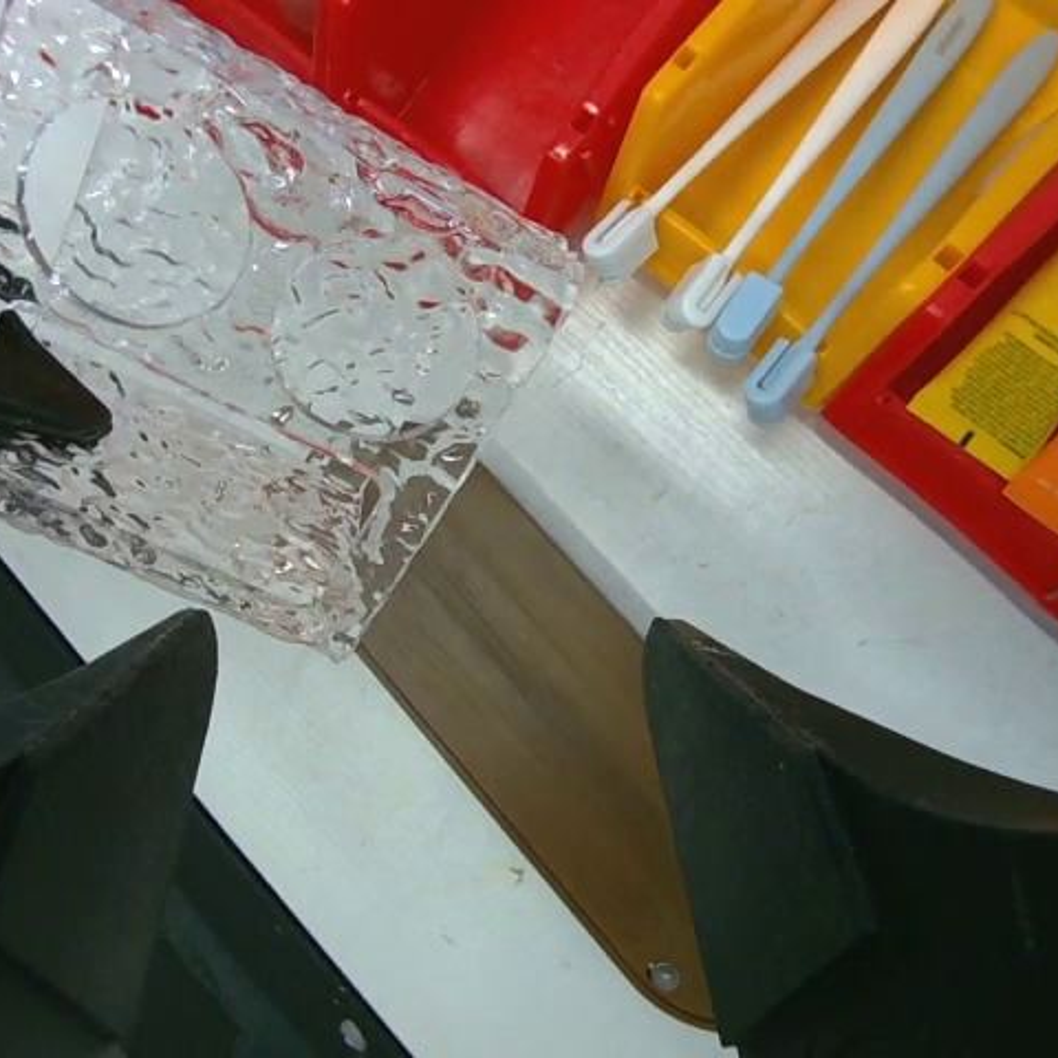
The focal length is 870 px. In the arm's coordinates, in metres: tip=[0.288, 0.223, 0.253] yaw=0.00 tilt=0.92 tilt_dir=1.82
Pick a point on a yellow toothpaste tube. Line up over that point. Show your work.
Yellow toothpaste tube: at (999, 402)
Spot straight below the gripper: (606, 576)
Gap right in the image ≈ 0.143 m
Gap up in the image ≈ 0.065 m
Image right, in the arm's axes = (cos(yaw), sin(yaw)) = (cos(0.00), sin(0.00)) = (1.000, 0.000)
Image up, in the arm's axes = (-sin(yaw), cos(yaw)) = (0.000, 1.000)
Move = gap right × image right + gap up × image up = 0.143 × (1.000, 0.000) + 0.065 × (0.000, 1.000) = (0.143, 0.065) m
Target = tip + move = (0.288, 0.223) + (0.143, 0.065) = (0.431, 0.288) m
Distance to move = √(0.143² + 0.065²) = 0.157 m
Lined up before the move (within 0.02 m)? 0.157 ≥ 0.02, so no
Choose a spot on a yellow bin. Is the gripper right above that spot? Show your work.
Yellow bin: at (743, 38)
Spot straight below the gripper: (606, 576)
Gap right in the image ≈ 0.058 m
Gap up in the image ≈ 0.196 m
Image right, in the arm's axes = (cos(yaw), sin(yaw)) = (cos(0.00), sin(0.00)) = (1.000, 0.000)
Image up, in the arm's axes = (-sin(yaw), cos(yaw)) = (0.000, 1.000)
Move = gap right × image right + gap up × image up = 0.058 × (1.000, 0.000) + 0.196 × (0.000, 1.000) = (0.058, 0.196) m
Target = tip + move = (0.288, 0.223) + (0.058, 0.196) = (0.346, 0.419) m
Distance to move = √(0.058² + 0.196²) = 0.204 m
Lined up (within 0.02 m)? 0.204 ≥ 0.02, so no
